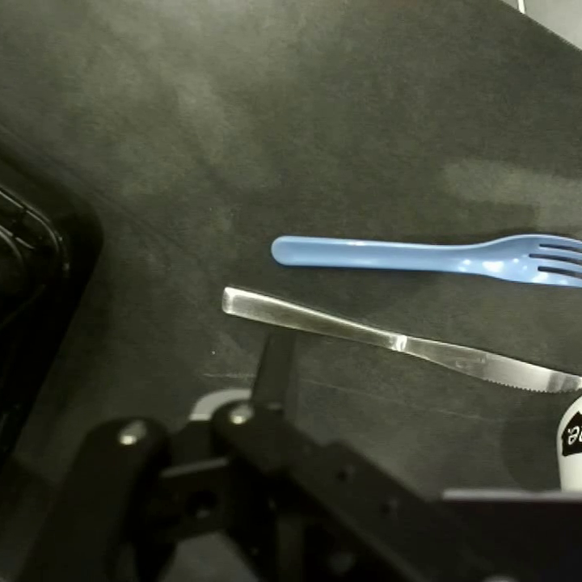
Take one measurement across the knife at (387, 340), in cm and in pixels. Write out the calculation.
Actual size ≈ 21.7 cm
Edges: (222, 298), (578, 390)
Size in pixels = √((578 - 222)² + (390 - 298)²) = 368 px
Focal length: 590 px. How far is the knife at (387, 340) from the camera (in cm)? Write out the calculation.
Distance from the camera = focal length · actual size / size in pixels = 590 · 21.7 / 368 = 34.8 cm
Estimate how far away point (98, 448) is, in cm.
10.1
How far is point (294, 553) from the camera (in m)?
0.10
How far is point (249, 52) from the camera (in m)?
0.31
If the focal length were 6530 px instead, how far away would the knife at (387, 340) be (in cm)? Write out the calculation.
Distance from the camera = focal length · actual size / size in pixels = 6530 · 21.7 / 368 = 385.1 cm
